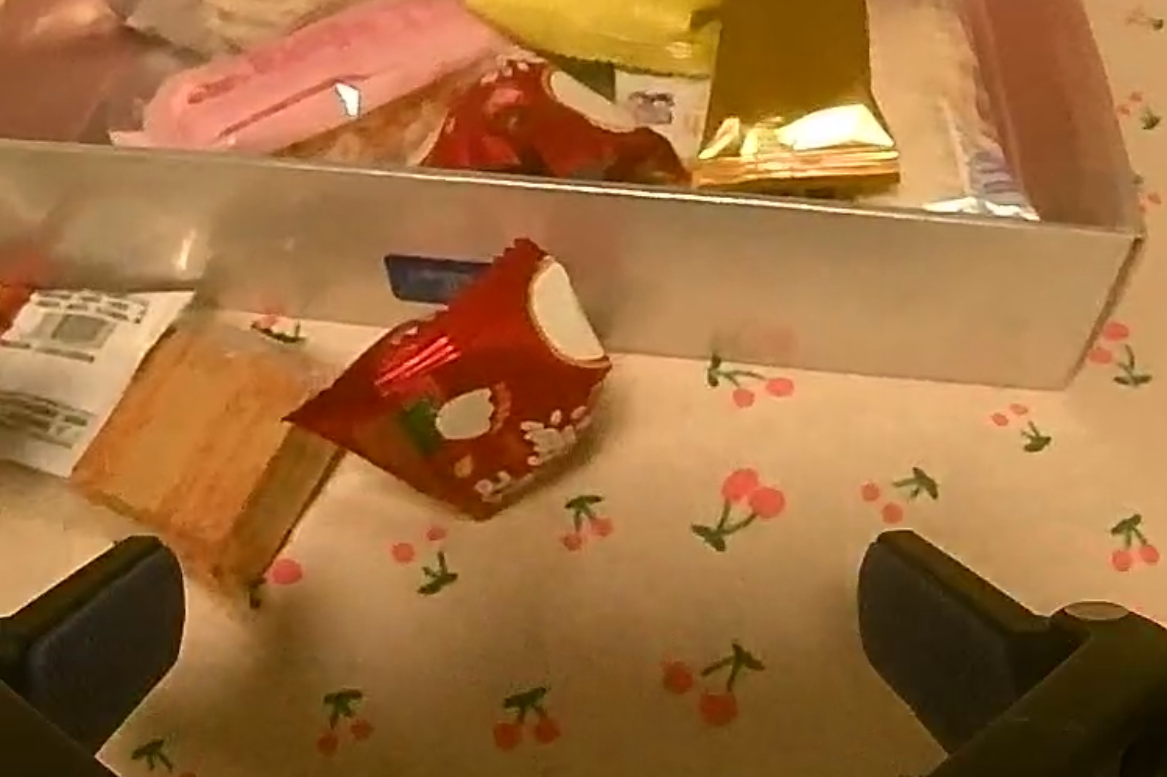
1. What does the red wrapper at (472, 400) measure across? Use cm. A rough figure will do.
4 centimetres wide.
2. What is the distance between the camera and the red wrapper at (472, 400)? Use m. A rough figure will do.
It's roughly 0.18 metres from the lens.
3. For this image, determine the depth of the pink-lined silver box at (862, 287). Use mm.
207 millimetres from the camera.
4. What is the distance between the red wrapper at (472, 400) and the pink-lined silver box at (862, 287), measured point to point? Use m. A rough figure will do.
Close to 0.08 metres.
